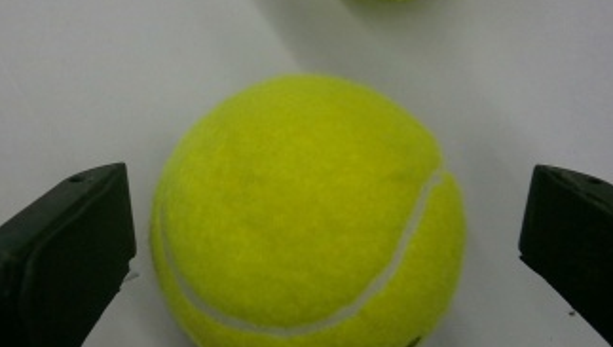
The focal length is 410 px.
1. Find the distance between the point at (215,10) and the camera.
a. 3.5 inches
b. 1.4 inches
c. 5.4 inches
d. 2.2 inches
c.
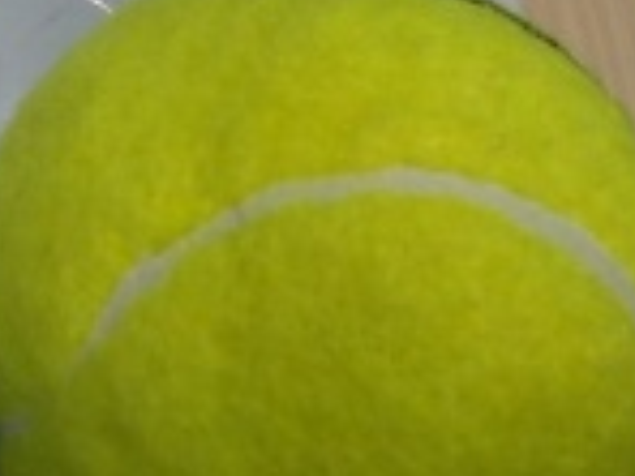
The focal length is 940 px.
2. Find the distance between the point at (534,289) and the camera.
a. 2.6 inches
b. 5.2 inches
a.
